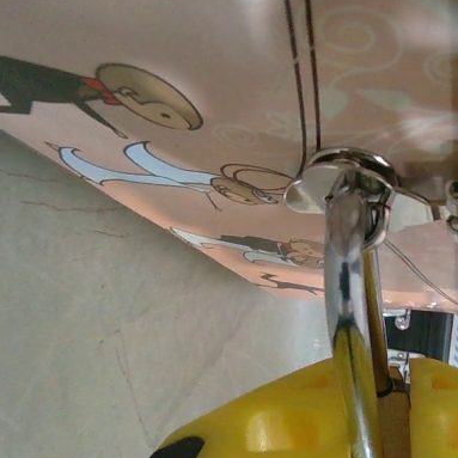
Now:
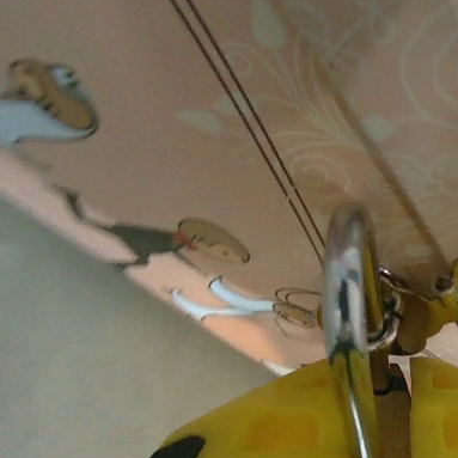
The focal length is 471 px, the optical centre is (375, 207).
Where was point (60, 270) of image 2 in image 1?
out of view
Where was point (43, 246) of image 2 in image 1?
out of view
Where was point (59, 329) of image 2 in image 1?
out of view
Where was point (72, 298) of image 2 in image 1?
out of view
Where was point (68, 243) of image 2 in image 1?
out of view
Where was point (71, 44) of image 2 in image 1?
out of view
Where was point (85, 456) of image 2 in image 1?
out of view
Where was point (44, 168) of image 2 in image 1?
out of view
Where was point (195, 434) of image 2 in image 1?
on the gripper
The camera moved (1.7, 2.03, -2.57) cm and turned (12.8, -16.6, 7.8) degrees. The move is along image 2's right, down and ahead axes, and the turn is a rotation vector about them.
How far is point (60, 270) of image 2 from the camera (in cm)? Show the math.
In image 1: out of view, so can't triangulate
Depth ≈ 9.9 cm
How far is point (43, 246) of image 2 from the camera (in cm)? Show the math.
In image 1: out of view, so can't triangulate
Depth ≈ 9.7 cm
